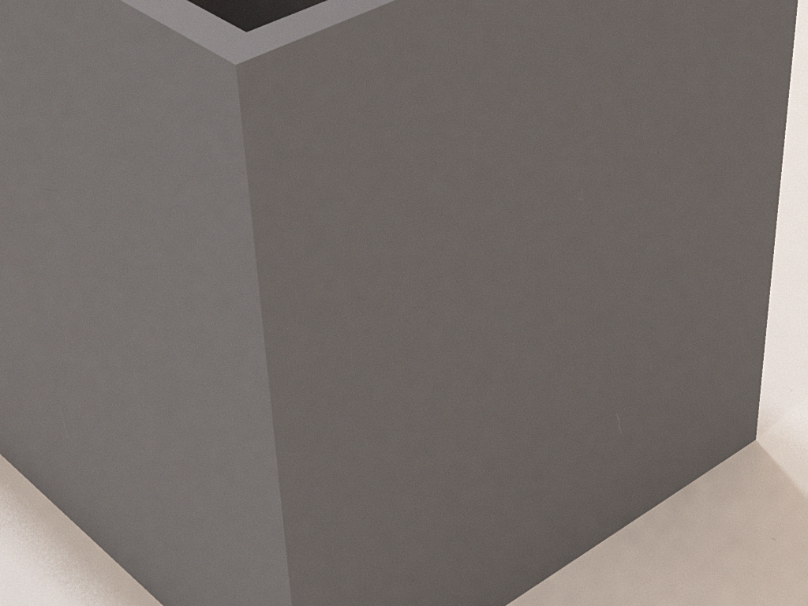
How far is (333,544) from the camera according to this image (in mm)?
491

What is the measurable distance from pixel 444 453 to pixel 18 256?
145mm

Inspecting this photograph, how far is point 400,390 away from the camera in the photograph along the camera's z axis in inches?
18.98

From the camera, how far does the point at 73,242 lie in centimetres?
50.6

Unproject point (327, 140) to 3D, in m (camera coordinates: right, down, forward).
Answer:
(-0.018, -0.039, 0.424)

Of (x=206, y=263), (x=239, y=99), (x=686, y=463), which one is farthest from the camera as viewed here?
(x=686, y=463)

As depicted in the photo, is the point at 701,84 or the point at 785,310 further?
the point at 785,310

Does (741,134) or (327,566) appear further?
(741,134)

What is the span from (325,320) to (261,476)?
0.164 feet

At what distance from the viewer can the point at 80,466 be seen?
22.65 inches

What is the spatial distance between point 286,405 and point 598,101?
0.120 meters

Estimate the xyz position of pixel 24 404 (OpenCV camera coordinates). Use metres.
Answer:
(-0.126, 0.034, 0.593)

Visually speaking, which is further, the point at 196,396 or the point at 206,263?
the point at 196,396

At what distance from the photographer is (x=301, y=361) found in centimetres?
45.1

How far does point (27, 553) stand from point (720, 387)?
0.236m

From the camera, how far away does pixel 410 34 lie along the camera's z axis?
427 millimetres

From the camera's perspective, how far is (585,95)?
481 mm

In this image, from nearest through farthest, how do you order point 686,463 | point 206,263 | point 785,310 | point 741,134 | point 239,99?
1. point 239,99
2. point 206,263
3. point 741,134
4. point 686,463
5. point 785,310

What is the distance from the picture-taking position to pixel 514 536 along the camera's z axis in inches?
21.61

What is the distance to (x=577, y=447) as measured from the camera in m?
0.552

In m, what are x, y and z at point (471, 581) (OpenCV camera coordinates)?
(0.021, 0.085, 0.544)

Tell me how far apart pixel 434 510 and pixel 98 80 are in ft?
0.519

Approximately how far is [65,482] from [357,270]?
188 millimetres
